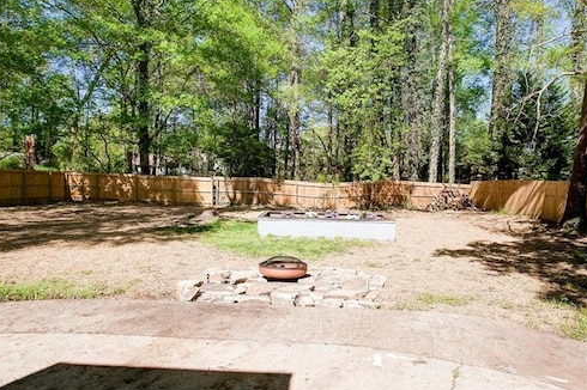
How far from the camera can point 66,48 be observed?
14159mm

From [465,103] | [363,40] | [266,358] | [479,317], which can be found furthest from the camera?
[465,103]

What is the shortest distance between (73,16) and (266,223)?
12950 mm

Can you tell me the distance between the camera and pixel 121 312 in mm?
3576

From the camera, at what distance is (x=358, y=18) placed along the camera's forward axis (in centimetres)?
1825

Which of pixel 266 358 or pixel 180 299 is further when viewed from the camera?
pixel 180 299

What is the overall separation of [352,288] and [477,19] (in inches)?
723

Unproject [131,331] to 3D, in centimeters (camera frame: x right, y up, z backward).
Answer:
(-149, -128, -310)

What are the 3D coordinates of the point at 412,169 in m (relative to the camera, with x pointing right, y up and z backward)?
(6.23, 1.32, -16.44)

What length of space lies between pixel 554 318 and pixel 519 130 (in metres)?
13.9

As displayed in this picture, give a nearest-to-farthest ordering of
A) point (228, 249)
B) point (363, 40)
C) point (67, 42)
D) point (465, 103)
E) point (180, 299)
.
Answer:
point (180, 299) → point (228, 249) → point (67, 42) → point (363, 40) → point (465, 103)

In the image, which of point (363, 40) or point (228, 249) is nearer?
point (228, 249)

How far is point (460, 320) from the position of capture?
3.32m

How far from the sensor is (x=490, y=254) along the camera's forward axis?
6.55 metres

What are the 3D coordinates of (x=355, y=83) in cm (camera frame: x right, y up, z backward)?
(300, 534, -1540)

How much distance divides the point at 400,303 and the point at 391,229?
413 cm

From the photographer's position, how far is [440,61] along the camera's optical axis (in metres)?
14.5

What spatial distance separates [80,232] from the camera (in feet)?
27.5

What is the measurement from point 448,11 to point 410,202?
339 inches

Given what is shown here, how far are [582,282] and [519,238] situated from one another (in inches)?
150

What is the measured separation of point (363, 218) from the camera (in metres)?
8.25

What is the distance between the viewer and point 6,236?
7.74 meters

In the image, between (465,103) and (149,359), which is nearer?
(149,359)
